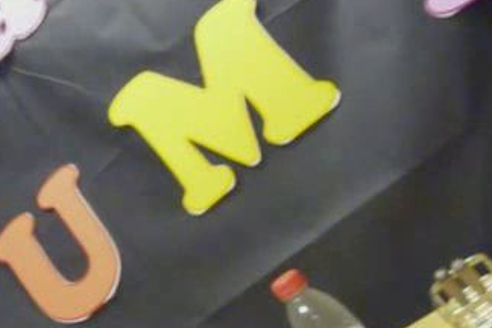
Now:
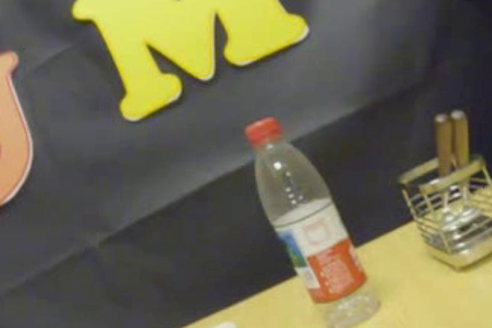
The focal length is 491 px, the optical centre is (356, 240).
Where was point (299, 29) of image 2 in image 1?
[331, 95]
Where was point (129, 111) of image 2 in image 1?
[193, 206]
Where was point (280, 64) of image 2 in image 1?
[321, 135]
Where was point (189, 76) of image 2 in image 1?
[237, 164]
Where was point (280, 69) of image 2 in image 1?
[322, 140]
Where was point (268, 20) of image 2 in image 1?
[296, 93]
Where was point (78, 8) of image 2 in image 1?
[113, 114]
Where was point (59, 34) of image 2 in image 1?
[106, 140]
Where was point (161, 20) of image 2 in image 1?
[195, 113]
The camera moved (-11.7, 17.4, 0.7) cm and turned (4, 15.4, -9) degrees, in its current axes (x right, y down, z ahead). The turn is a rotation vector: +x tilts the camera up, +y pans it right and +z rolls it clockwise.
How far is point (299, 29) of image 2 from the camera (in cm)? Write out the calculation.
In image 1: (331, 95)
Lens distortion: too large to triangulate
Depth ≈ 77.8 cm
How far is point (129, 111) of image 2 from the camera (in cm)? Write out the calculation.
In image 1: (193, 206)
Lens distortion: too large to triangulate
Depth ≈ 75.6 cm
